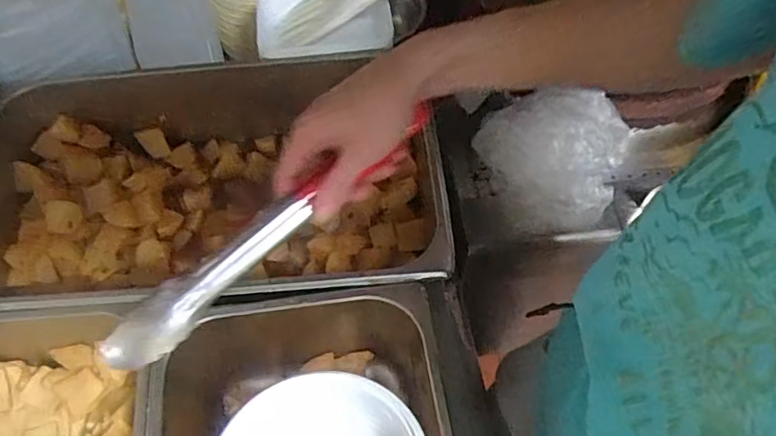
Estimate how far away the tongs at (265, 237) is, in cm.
43.1
